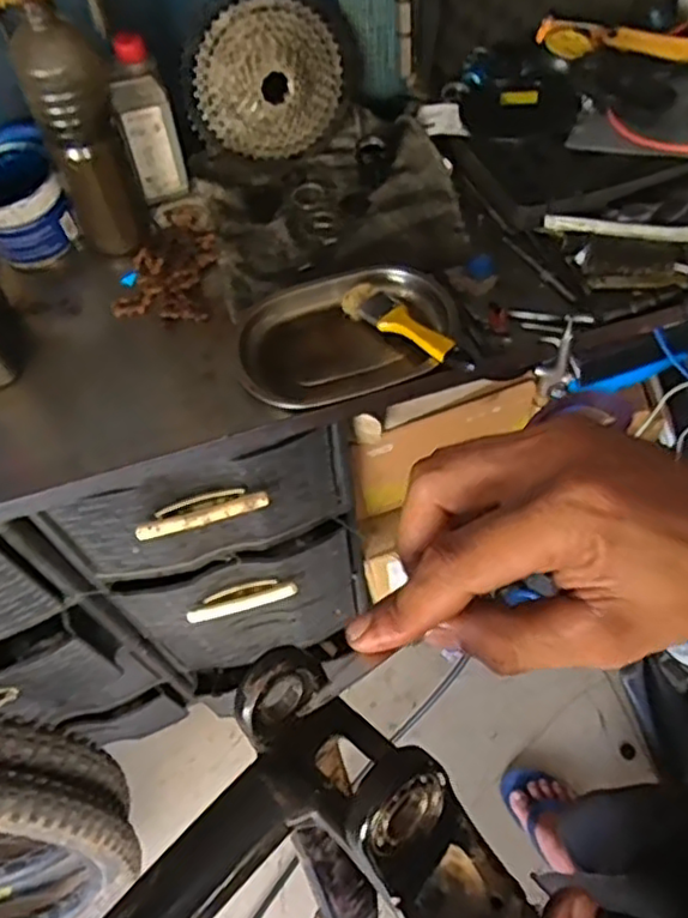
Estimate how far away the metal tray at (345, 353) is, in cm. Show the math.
Edge pixels: (239, 365), (455, 305)
Real size ≈ 22.6 cm
Size in the image = √((455 − 239)² + (365 − 305)²) = 224 px
Focal length ≈ 740 px
Distance from the camera = focal length × real size ÷ size in the image = 740 × 22.6 ÷ 224 = 74.7 cm
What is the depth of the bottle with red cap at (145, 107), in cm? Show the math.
Edge pixels: (118, 32), (173, 199)
Real size ≈ 19.2 cm
Size in the image = √((173 − 118)² + (199 − 32)²) = 176 px
Distance from the camera = focal length × real size ÷ size in the image = 740 × 19.2 ÷ 176 = 80.7 cm
